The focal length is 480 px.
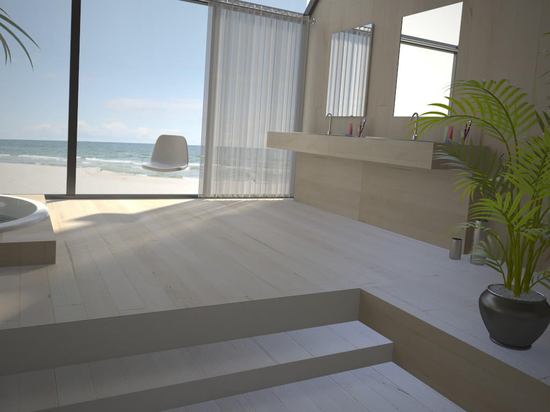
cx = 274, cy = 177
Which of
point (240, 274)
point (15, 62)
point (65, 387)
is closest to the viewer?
point (65, 387)

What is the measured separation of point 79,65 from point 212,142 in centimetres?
1054

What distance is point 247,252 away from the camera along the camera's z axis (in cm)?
302

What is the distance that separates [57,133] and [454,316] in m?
13.8

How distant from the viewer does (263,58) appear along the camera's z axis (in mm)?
5167

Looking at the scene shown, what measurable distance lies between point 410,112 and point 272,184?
1.94 meters

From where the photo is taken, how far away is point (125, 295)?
2.12 metres

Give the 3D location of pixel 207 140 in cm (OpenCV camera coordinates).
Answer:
(-71, -40, 504)

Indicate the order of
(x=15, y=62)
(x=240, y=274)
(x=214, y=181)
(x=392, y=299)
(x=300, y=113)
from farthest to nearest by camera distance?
(x=15, y=62) → (x=300, y=113) → (x=214, y=181) → (x=240, y=274) → (x=392, y=299)

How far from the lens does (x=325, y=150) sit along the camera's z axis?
4224 mm

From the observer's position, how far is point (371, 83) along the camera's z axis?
14.8 feet

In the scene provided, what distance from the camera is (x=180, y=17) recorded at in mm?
14622

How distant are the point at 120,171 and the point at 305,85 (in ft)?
34.2

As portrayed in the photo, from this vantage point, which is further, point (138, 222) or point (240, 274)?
point (138, 222)

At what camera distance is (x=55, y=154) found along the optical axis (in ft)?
45.3

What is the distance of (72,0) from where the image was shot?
4.36 m

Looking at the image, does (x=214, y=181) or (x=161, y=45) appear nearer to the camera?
(x=214, y=181)

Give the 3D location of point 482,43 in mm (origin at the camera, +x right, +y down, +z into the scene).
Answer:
(1490, -967, 3420)

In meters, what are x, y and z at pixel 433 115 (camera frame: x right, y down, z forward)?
(1.27, -0.50, 3.82)

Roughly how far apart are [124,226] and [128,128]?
1166 centimetres

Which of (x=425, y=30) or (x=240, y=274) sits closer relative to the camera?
(x=240, y=274)

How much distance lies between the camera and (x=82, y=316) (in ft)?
6.11

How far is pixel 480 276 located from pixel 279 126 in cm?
303
